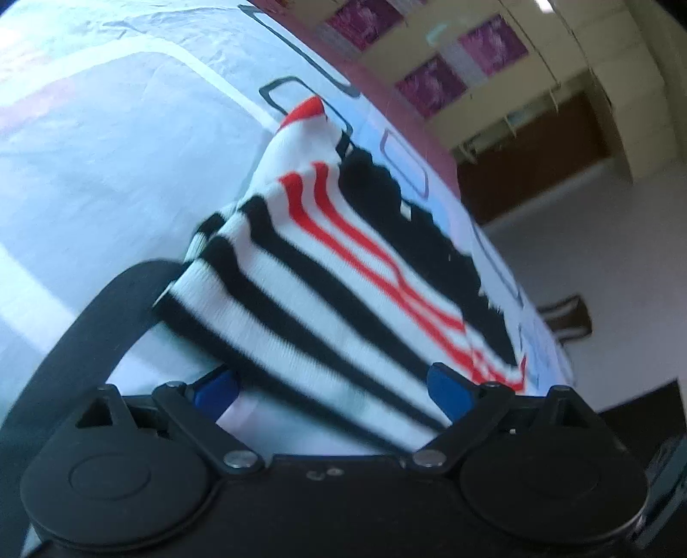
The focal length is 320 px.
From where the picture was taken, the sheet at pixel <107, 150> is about 126 mm away.
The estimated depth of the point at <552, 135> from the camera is 2315 mm.
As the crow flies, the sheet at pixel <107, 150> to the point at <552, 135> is 3458 mm.
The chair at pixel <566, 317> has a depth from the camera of 2038 mm.
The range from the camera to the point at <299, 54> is 357 mm.
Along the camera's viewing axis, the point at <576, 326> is 1935 mm out.
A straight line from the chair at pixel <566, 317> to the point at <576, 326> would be 121 mm long.
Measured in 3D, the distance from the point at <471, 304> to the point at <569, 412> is 301 mm.
